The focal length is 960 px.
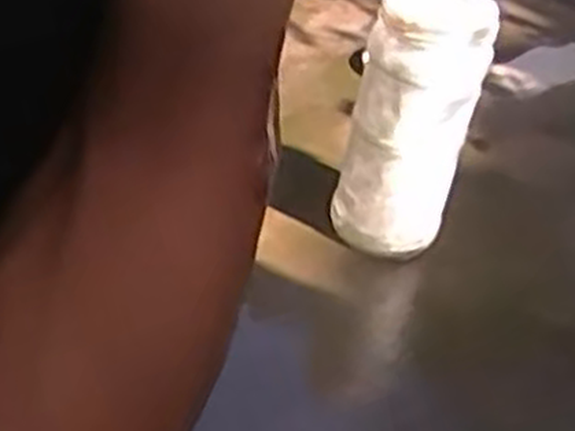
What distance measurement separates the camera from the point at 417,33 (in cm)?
59.5

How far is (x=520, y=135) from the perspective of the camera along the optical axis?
846 mm

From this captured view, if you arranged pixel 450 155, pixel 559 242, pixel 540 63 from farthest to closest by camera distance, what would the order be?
pixel 540 63
pixel 559 242
pixel 450 155

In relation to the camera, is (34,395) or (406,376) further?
(406,376)

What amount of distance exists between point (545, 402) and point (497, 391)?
3.0cm

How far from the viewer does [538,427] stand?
60.0 cm

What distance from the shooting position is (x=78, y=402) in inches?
10.14

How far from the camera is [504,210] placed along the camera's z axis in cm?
77.9

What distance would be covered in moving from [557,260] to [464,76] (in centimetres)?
19.8

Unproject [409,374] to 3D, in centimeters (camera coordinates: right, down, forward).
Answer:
(7.9, 10.3, 63.4)

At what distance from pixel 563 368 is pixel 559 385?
17 millimetres

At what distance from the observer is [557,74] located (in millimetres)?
928

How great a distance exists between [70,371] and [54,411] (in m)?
0.011

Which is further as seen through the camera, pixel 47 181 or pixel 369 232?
pixel 369 232

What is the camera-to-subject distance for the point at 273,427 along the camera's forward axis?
0.562 meters

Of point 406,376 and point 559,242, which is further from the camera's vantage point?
point 559,242

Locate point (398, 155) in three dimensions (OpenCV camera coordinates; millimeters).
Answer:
(73, -39, 640)

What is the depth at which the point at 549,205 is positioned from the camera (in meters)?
0.786

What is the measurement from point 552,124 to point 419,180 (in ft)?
0.879

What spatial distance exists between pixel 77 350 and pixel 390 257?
461mm

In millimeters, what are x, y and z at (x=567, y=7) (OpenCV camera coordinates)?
(296, -220, 1043)

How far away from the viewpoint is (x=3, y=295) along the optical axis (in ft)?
0.874

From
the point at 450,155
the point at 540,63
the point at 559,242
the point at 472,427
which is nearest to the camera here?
the point at 472,427
